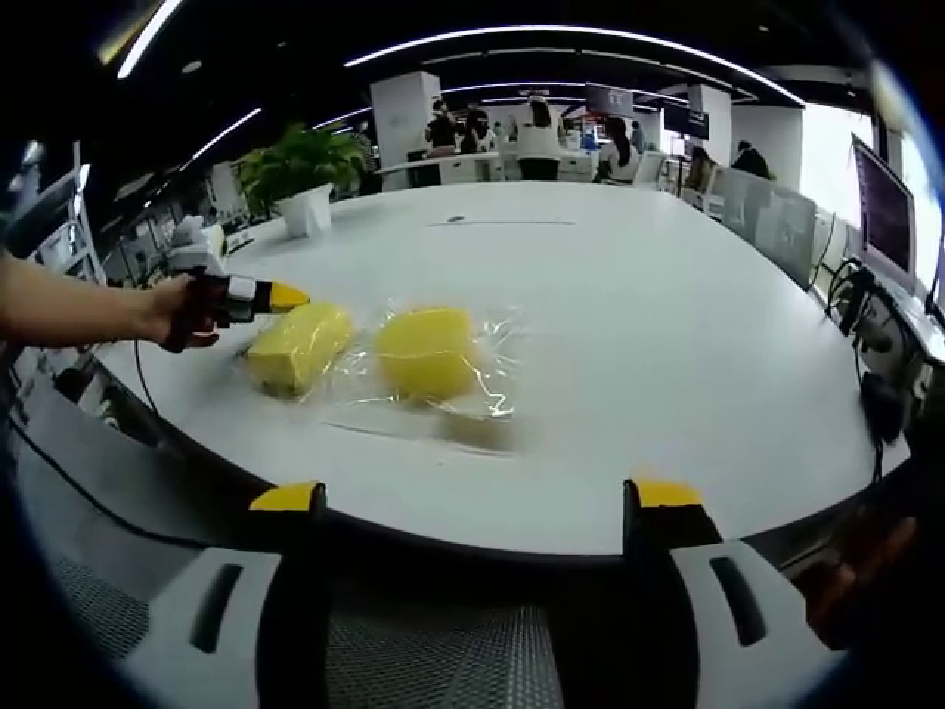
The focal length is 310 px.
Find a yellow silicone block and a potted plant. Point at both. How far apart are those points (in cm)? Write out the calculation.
Yellow silicone block: at (424, 347), depth ≈ 21.7 cm
Potted plant: at (290, 176), depth ≈ 60.9 cm
Offset in the image plane ≈ 62.6 cm
Depth offset = 60.9 - 21.7 = 39.2 cm
Distance = sqrt(offset in the image plane^2 + depth offset^2) = sqrt(62.6^2 + 39.2^2) = 73.9 cm
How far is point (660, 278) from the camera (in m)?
0.350
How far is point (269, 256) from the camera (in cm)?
66.6
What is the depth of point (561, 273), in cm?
37.6
